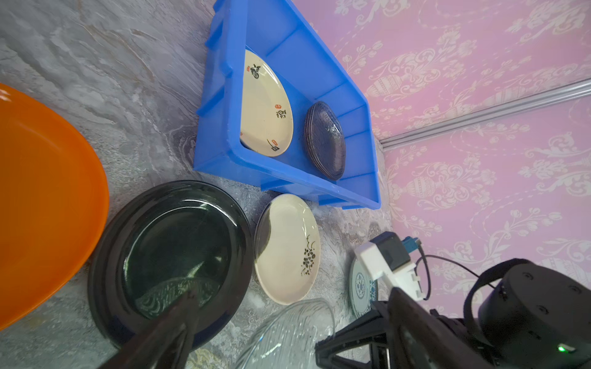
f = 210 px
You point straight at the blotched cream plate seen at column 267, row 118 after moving 0.041 m left and 0.021 m up.
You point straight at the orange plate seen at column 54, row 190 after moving 0.173 m left and 0.015 m up.
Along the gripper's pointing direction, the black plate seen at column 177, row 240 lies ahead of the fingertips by 0.097 m.
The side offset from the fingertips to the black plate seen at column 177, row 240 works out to 0.115 m left.
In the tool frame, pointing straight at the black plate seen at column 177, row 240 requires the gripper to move down.
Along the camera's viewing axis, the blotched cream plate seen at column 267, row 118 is 0.339 m out.
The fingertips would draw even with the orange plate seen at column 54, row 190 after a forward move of 0.069 m.
